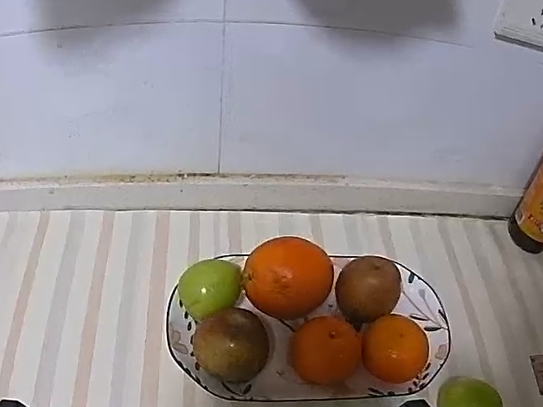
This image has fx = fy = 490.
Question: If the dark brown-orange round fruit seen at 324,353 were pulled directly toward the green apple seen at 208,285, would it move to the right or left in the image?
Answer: Left

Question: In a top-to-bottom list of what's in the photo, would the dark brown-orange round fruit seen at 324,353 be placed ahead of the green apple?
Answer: No

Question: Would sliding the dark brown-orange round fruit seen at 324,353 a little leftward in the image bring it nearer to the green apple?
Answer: Yes

